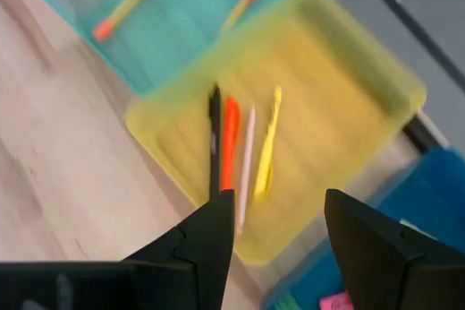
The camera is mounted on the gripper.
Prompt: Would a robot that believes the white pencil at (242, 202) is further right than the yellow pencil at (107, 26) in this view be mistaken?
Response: no

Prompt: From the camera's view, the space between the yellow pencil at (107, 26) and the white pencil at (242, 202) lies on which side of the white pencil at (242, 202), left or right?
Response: left

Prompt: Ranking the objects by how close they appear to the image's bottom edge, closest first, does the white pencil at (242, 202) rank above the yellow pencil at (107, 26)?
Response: yes

